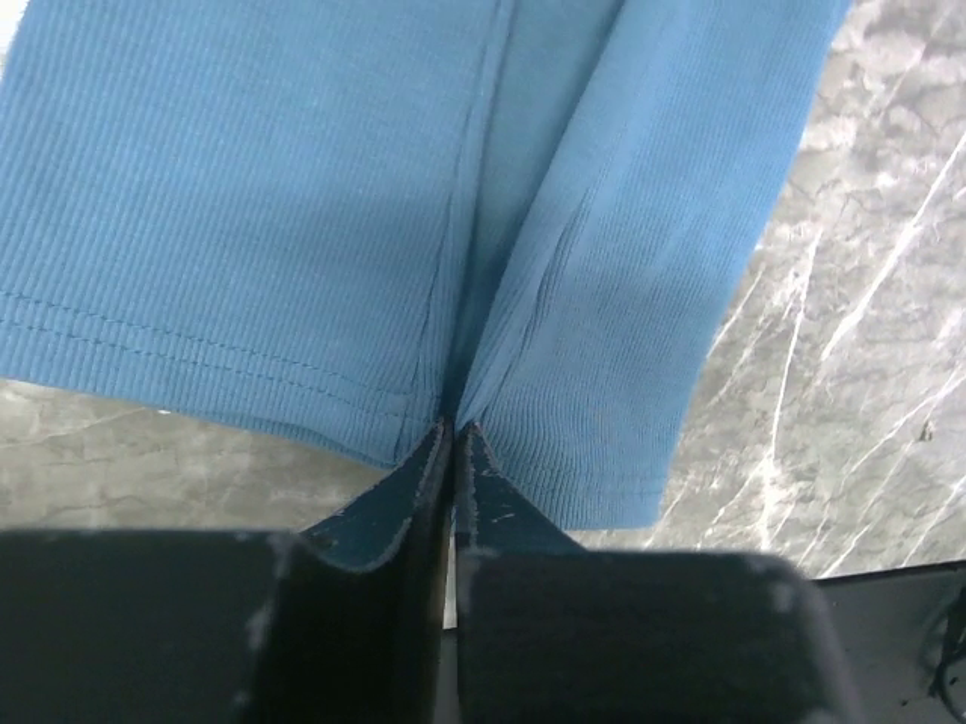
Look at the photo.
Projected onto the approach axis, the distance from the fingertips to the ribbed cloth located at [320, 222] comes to 38 millimeters.
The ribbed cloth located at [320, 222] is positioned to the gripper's left.
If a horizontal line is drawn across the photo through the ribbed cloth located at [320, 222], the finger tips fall below it.
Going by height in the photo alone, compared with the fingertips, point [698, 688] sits lower.
